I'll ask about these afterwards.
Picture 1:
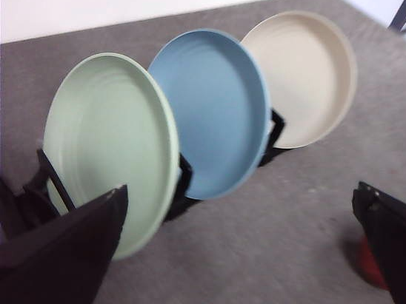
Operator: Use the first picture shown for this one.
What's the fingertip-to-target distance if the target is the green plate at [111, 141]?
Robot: about 27.4 cm
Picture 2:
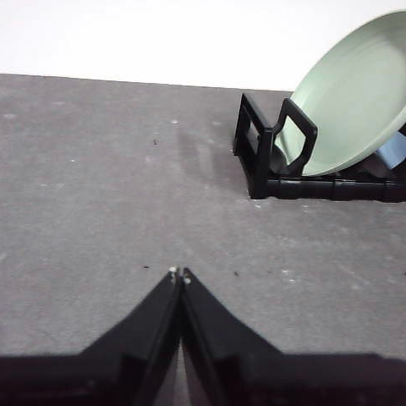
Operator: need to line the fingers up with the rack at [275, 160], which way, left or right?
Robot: right
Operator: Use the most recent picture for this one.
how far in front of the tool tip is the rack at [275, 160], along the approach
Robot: about 30.2 cm
